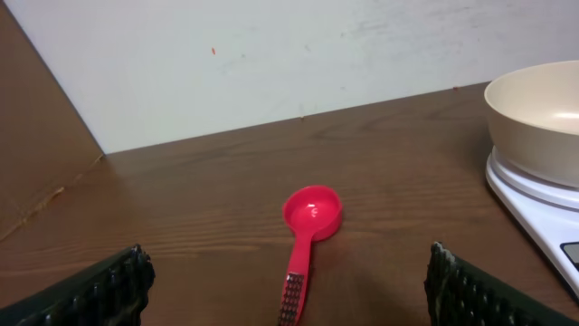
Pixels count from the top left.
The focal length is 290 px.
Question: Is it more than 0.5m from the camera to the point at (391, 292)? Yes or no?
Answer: no

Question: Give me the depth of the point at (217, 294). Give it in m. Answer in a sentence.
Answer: The camera sees the point at (217, 294) at a depth of 0.283m.

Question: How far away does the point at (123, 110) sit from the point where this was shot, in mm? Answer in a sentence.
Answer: Looking through the camera, the point at (123, 110) is about 630mm away.

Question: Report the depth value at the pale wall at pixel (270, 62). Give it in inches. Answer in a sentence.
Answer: The z-distance from the camera to the pale wall at pixel (270, 62) is 22.1in.

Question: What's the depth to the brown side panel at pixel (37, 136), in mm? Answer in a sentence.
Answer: The range from the camera to the brown side panel at pixel (37, 136) is 550mm.

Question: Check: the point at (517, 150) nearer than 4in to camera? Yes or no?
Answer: no

